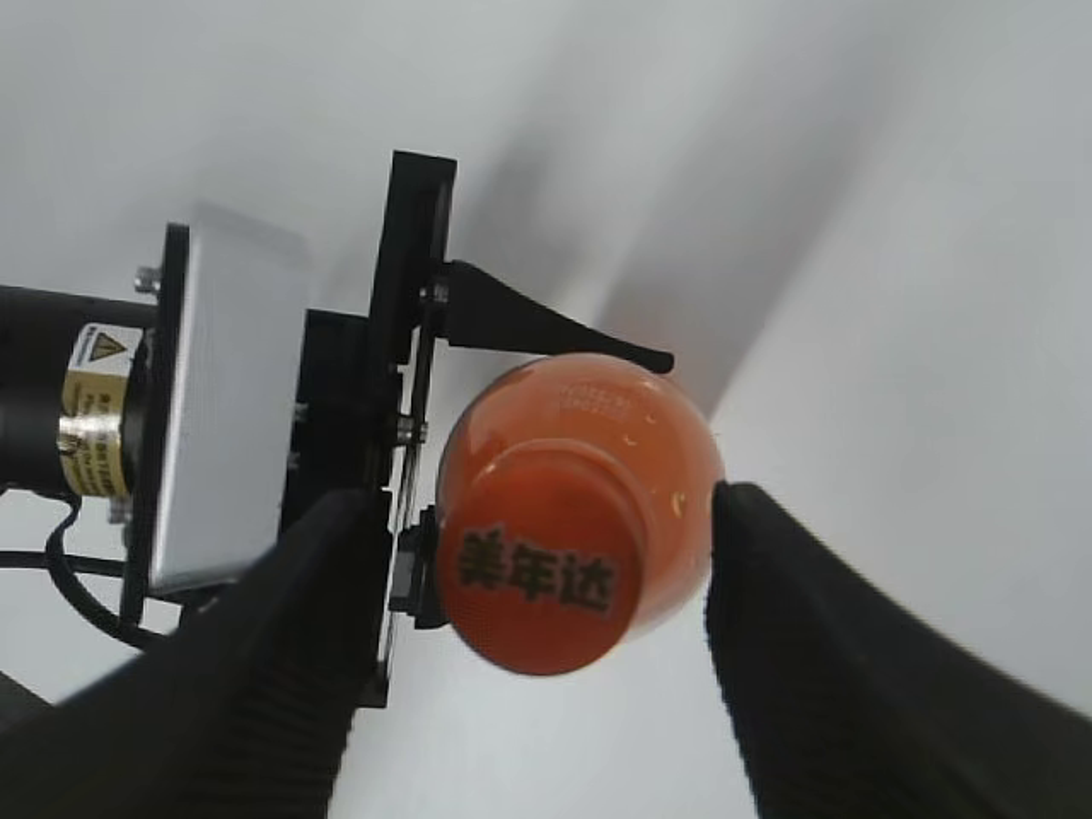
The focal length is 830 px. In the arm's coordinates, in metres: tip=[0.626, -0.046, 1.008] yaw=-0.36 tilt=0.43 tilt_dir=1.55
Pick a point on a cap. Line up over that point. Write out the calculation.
Cap: pixel (543, 577)
Spot straight below the gripper: (541, 554)
Gap right in the picture: about 0.001 m
Gap up in the picture: about -0.003 m
Picture right, in the arm's axes = (cos(yaw), sin(yaw)) = (cos(-0.36), sin(-0.36)) = (0.936, -0.352)
Picture up, in the arm's axes = (-sin(yaw), cos(yaw)) = (0.352, 0.936)
Move = gap right * picture right + gap up * picture up = 0.001 * (0.936, -0.352) + (-0.003) * (0.352, 0.936) = (0.000, -0.003) m
Goal = tip + move = (0.626, -0.046) + (0.000, -0.003) = (0.626, -0.049) m
Length of the move = sqrt(0.000^2 + (-0.003)^2) = 0.003 m
Lined up before the move (within 0.02 m)? 0.003 < 0.02, so yes
